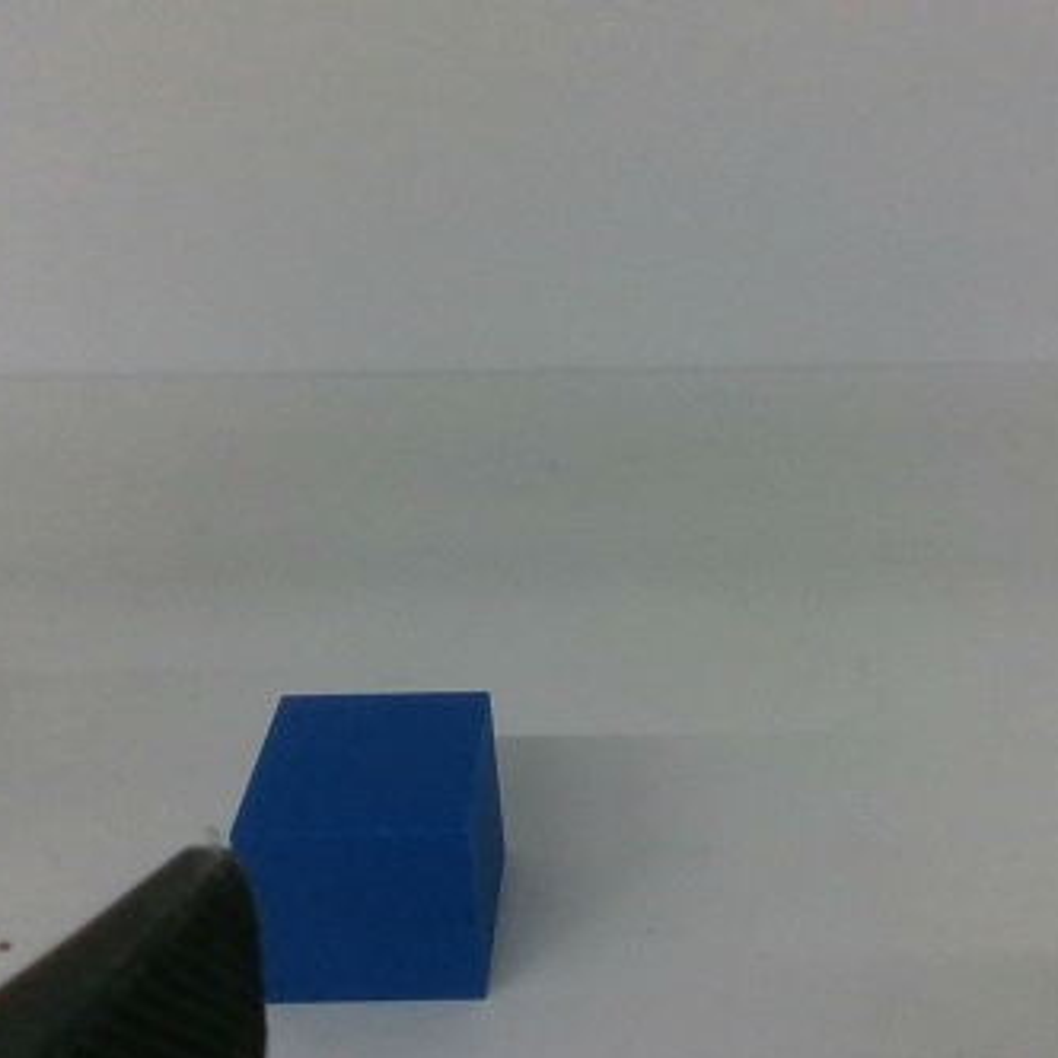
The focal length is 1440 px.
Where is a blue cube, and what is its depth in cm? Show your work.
Position in the image: (371, 811)
Edges: (365, 694), (371, 1000)
Size in the image = sqrt((371 - 365)**2 + (1000 - 694)**2) = 306 px
Physical size ~ 6.7 cm
Depth = focal length * physical size / size in the image = 1440 * 6.7 / 306 = 31.5 cm
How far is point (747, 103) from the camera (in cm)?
56.9
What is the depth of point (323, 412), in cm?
59.8
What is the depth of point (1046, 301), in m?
0.607
